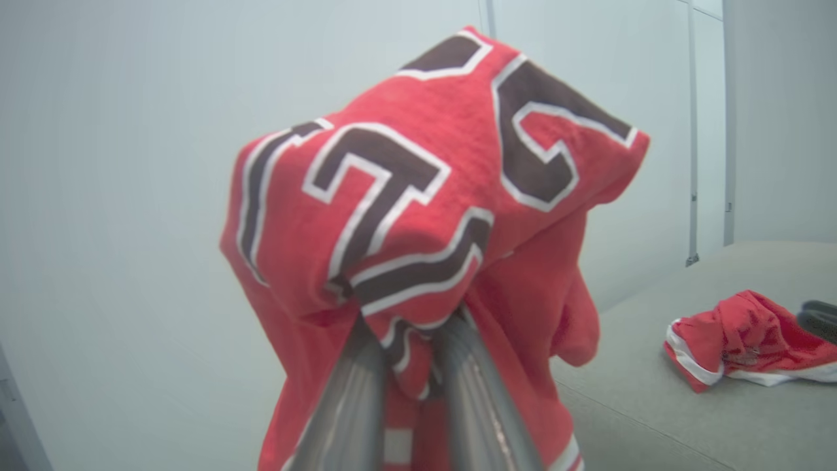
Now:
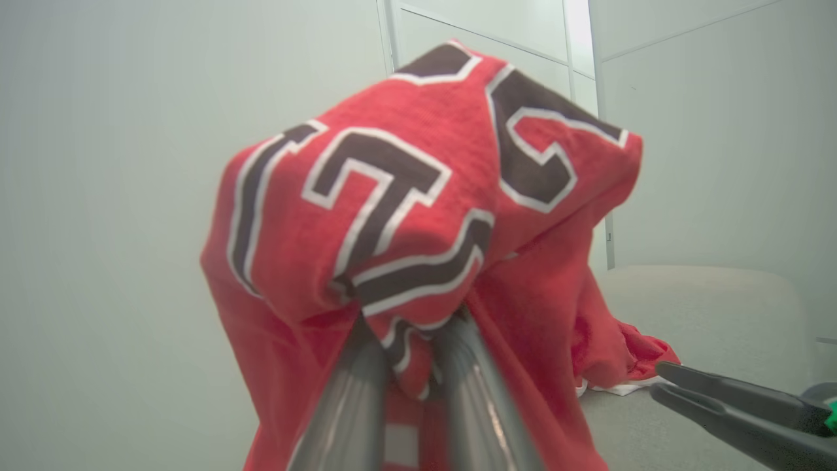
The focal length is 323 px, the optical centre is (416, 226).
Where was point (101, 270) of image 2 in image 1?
[214, 220]
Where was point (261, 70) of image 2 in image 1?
[350, 20]
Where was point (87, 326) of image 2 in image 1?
[204, 271]
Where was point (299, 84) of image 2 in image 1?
[387, 33]
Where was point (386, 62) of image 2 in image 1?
[474, 5]
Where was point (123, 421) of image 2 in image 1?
[236, 358]
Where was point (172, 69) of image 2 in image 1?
[268, 22]
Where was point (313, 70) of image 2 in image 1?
[401, 18]
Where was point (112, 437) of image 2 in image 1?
[226, 371]
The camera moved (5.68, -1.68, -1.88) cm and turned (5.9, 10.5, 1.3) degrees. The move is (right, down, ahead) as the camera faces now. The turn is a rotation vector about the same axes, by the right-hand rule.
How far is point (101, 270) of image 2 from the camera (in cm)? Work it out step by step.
In image 1: (214, 220)
Lens distortion: too large to triangulate
Estimated depth ~ 43.9 cm
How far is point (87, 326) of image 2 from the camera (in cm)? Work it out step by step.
In image 1: (204, 271)
Lens distortion: too large to triangulate
Estimated depth ~ 42.9 cm
